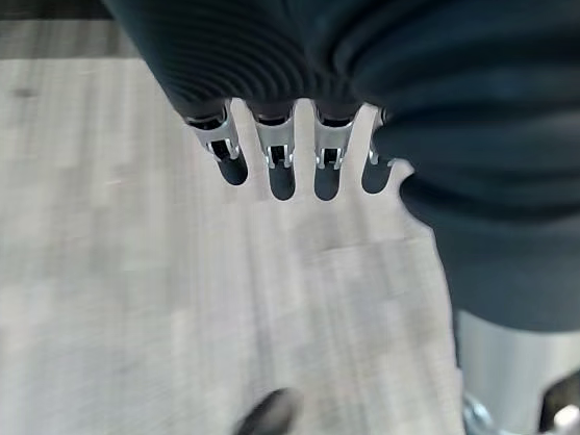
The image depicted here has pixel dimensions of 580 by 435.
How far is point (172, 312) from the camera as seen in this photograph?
571mm

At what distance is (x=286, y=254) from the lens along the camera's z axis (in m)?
0.65

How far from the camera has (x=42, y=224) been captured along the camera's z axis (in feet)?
2.01

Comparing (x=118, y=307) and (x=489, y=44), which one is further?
(x=118, y=307)

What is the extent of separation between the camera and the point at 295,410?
0.53 meters

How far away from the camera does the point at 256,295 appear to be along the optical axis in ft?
1.98

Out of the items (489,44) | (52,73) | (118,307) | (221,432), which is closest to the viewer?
(489,44)

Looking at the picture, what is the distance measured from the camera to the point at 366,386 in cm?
55.7

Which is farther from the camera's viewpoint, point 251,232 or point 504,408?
point 251,232

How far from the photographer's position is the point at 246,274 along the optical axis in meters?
0.62

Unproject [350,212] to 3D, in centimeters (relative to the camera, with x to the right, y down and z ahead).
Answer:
(13.3, -1.0, 70.6)

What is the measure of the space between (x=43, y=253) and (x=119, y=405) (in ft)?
0.95

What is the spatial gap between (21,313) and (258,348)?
0.38 m

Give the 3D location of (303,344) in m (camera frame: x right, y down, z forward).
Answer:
(0.025, 0.231, 0.574)

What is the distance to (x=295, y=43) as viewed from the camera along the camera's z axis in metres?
0.07

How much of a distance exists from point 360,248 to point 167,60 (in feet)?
2.07

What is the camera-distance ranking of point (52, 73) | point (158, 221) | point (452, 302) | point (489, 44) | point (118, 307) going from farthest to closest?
point (52, 73), point (158, 221), point (118, 307), point (452, 302), point (489, 44)

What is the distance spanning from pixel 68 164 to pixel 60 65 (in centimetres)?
25.9

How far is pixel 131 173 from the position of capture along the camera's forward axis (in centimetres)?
67.7

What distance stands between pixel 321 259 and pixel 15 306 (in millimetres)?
519

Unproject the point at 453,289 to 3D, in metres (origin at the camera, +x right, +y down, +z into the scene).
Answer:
(0.035, 0.015, 0.066)

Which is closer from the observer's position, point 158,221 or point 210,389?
point 210,389

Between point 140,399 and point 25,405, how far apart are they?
6.24 inches
